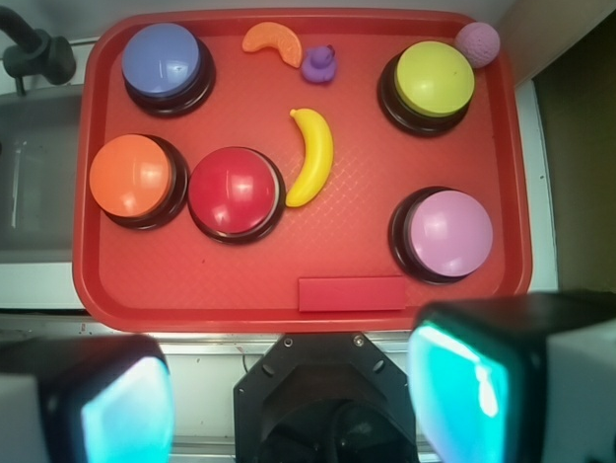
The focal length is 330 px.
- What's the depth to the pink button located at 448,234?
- 26.1 cm
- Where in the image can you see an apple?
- no apple visible
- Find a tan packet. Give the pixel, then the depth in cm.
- tan packet not visible
